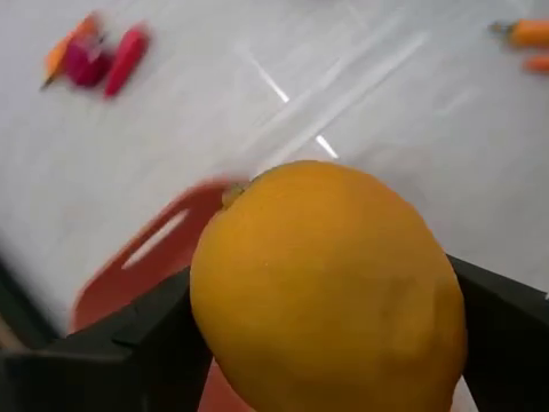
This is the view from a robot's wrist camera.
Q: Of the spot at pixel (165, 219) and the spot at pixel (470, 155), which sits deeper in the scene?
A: the spot at pixel (470, 155)
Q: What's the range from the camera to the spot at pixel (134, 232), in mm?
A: 283 mm
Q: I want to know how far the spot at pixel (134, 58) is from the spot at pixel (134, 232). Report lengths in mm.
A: 126 mm
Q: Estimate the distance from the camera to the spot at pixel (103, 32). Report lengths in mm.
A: 275 mm
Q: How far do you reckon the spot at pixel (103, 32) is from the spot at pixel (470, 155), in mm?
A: 272 mm
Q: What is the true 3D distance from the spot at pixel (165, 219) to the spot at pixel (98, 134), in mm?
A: 127 mm
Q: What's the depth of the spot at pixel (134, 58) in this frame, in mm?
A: 265 mm
